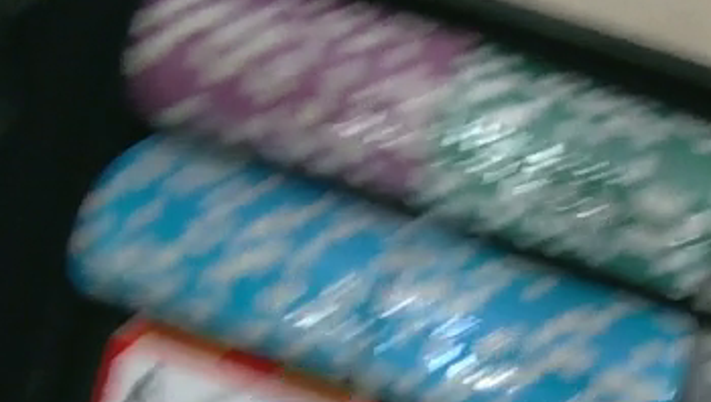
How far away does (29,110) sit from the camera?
0.709 ft

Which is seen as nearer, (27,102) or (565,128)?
(565,128)

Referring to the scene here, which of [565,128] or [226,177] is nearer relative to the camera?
[565,128]

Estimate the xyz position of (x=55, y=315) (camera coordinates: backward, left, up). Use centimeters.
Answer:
(-22.2, 7.0, -2.8)

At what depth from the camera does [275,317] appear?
0.206 metres

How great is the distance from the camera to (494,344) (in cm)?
19.2

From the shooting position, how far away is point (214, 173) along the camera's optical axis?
21.0 cm

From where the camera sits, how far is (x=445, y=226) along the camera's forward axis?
20.2 centimetres

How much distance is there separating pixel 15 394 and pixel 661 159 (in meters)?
0.161

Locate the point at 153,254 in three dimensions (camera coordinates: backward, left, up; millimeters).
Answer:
(-211, 45, -13)

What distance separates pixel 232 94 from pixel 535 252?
0.076 m

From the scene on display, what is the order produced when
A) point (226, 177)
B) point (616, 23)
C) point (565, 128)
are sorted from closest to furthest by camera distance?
1. point (565, 128)
2. point (226, 177)
3. point (616, 23)

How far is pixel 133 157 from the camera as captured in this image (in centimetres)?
21.4

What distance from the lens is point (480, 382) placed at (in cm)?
19.3

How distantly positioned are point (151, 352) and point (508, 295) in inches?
3.61

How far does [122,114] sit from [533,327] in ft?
0.348

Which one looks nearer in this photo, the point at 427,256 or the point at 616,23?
the point at 427,256

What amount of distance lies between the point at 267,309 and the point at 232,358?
2.4 centimetres

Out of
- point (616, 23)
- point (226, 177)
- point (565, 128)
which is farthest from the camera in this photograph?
point (616, 23)

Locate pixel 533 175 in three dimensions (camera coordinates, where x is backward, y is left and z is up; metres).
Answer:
(-0.191, -0.039, 0.006)

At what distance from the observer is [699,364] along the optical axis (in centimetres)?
18.5

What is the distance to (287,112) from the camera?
203 millimetres
